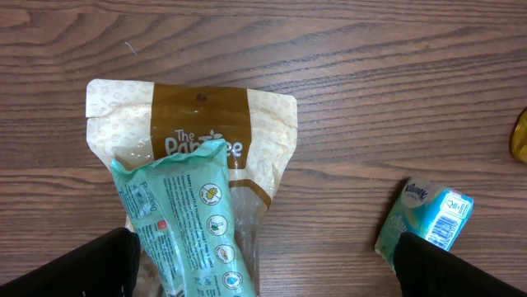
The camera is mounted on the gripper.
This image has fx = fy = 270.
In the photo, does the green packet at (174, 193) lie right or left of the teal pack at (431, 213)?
Left
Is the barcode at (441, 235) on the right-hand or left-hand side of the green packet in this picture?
Right
